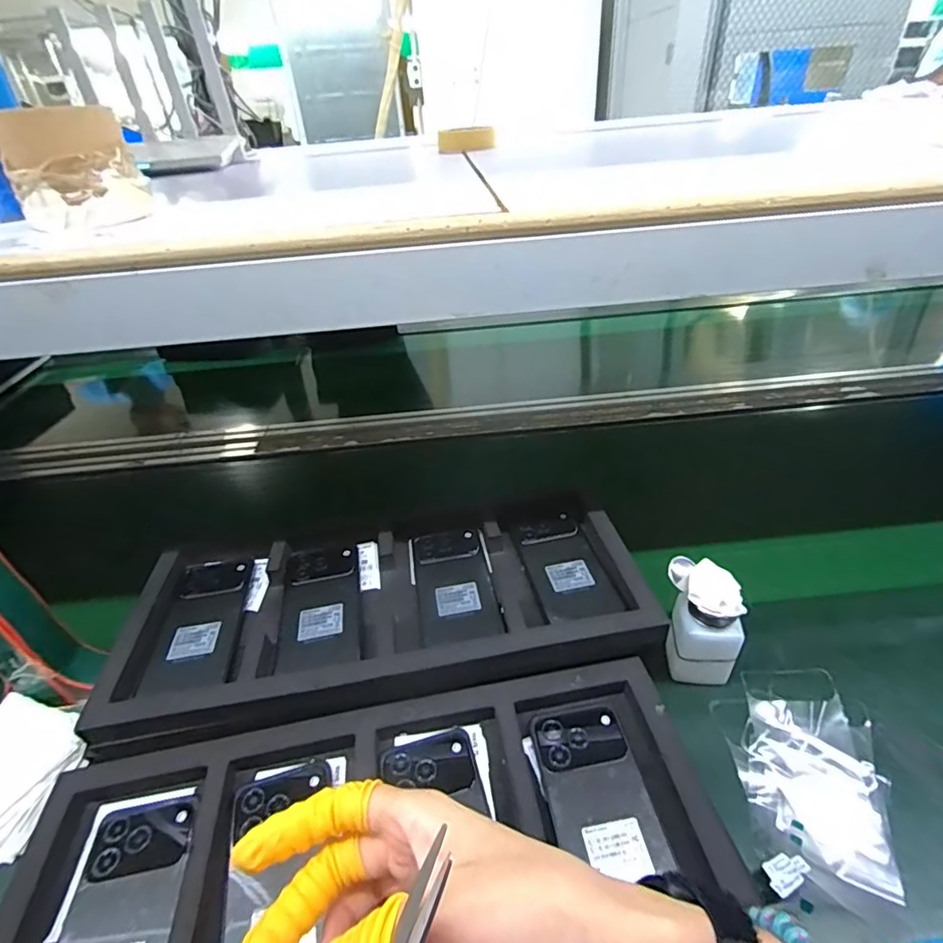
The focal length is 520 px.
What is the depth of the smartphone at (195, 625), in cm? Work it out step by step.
Edge pixels: (250, 559), (138, 694)
True span across the line of sight ~ 16.9 cm
Span in pixels = sqrt((250 - 138)**2 + (694 - 559)**2) = 175 px
Distance from the camera = focal length * true span / span in pixels = 520 * 16.9 / 175 = 50.2 cm
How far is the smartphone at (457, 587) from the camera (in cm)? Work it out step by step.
Edge pixels: (445, 530), (464, 640)
True span across the line of sight ~ 11.1 cm
Span in pixels = sqrt((464 - 445)**2 + (640 - 530)**2) = 112 px
Distance from the camera = focal length * true span / span in pixels = 520 * 11.1 / 112 = 51.5 cm
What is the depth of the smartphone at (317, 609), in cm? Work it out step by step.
Edge pixels: (316, 548), (316, 668)
True span across the line of sight ~ 11.6 cm
Span in pixels = 668 - 548 = 120 px
Distance from the camera = focal length * true span / span in pixels = 520 * 11.6 / 120 = 50.3 cm
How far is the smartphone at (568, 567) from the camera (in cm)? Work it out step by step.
Edge pixels: (546, 516), (590, 617)
True span across the line of sight ~ 11.2 cm
Span in pixels = sqrt((590 - 546)**2 + (617 - 516)**2) = 110 px
Distance from the camera = focal length * true span / span in pixels = 520 * 11.2 / 110 = 52.9 cm
